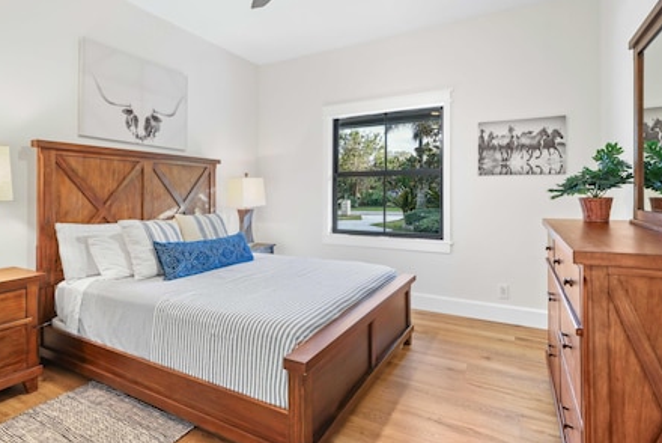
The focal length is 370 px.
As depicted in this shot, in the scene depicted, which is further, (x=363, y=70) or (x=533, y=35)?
(x=363, y=70)

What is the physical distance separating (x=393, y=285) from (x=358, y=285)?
1.21ft

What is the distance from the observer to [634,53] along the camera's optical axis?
1979 mm

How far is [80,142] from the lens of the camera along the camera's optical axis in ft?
9.21

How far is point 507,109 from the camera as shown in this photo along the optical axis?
3337 mm

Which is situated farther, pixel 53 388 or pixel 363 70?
pixel 363 70

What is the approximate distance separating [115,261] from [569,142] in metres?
3.67

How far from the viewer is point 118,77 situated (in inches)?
117

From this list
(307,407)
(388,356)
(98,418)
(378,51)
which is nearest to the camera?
(307,407)

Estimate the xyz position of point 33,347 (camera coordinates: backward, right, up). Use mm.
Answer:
(-2273, -1786, -742)

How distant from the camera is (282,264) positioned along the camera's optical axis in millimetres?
2907

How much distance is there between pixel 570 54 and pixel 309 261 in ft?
9.13

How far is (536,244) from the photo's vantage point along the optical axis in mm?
3335

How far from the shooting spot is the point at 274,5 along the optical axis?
310 centimetres

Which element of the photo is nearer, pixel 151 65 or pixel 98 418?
pixel 98 418

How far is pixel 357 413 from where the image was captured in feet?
7.07

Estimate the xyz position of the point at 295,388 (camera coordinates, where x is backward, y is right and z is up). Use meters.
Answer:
(-1.61, -0.15, -0.68)

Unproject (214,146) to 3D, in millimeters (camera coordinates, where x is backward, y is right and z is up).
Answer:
(-4038, -1294, 839)

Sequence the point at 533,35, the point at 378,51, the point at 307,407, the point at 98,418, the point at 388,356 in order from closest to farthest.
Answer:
the point at 307,407 → the point at 98,418 → the point at 388,356 → the point at 533,35 → the point at 378,51

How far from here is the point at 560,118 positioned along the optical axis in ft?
10.4

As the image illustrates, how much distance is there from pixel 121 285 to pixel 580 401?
7.85 ft

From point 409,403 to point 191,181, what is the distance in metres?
2.77

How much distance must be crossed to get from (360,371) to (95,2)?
335 centimetres
